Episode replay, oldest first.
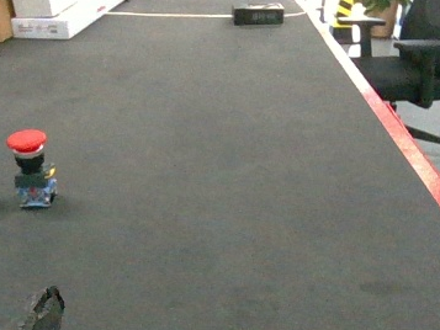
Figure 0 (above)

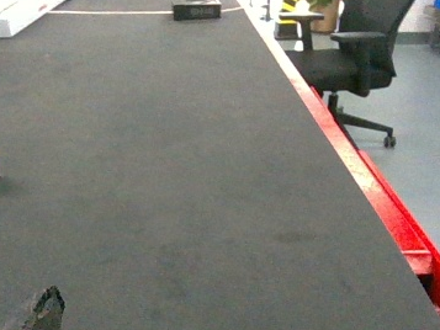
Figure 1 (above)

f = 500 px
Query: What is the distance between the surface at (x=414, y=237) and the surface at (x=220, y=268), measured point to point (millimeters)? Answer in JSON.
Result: {"answer_mm": 206}
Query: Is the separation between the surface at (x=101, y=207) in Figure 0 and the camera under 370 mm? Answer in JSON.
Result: {"answer": false}
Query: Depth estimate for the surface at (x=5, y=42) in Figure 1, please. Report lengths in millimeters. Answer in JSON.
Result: {"answer_mm": 1167}
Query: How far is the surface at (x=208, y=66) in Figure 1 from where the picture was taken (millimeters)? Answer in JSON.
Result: {"answer_mm": 1021}
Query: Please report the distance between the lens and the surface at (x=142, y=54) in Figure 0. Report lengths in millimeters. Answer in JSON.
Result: {"answer_mm": 1084}
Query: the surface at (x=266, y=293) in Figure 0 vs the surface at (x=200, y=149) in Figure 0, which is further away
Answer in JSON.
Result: {"answer": "surface at (x=200, y=149) in Figure 0"}
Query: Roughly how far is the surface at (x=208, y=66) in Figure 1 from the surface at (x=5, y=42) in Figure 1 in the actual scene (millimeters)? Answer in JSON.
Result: {"answer_mm": 505}
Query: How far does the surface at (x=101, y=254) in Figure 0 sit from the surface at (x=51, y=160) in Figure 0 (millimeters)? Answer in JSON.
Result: {"answer_mm": 220}
